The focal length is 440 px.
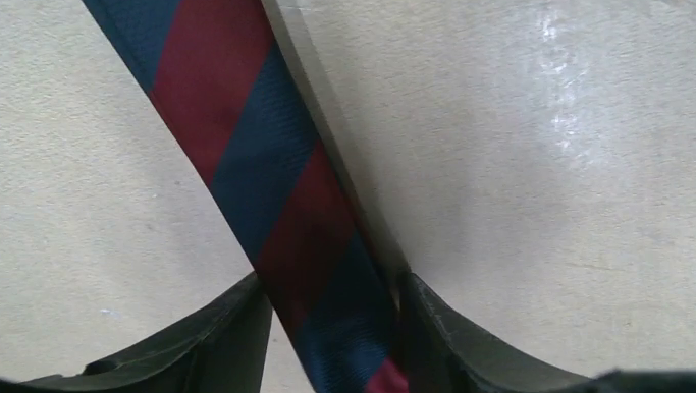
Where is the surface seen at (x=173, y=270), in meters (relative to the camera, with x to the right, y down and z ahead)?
(-0.060, 0.025, 0.151)

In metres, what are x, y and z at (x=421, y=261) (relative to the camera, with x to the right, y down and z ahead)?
(0.025, 0.022, 0.147)

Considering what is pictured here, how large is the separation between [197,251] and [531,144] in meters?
0.111

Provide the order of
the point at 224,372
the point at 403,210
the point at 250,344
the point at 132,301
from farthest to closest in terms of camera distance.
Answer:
the point at 132,301 > the point at 403,210 > the point at 250,344 > the point at 224,372

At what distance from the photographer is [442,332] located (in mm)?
89

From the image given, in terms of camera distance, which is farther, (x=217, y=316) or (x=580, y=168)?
(x=580, y=168)

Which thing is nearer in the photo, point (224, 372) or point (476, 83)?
point (224, 372)

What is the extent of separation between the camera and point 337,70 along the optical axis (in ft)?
0.387

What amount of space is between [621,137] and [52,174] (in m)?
0.169

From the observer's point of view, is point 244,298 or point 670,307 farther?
point 670,307

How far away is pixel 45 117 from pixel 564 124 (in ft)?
0.483

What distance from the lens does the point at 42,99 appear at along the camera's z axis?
12.3 cm

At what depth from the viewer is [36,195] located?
0.138m

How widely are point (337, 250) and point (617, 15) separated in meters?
0.096

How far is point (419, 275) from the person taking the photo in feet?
0.492

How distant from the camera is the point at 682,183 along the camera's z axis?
0.429 ft

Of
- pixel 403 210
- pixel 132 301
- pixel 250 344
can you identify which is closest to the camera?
pixel 250 344

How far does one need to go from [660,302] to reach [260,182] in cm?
14.6

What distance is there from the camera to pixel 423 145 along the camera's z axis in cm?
12.7

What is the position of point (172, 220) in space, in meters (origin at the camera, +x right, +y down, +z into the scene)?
(-0.056, 0.008, 0.141)

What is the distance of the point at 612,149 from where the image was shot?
126 millimetres

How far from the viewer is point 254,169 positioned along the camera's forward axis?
4.72 inches

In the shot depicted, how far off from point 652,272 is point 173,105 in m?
0.161
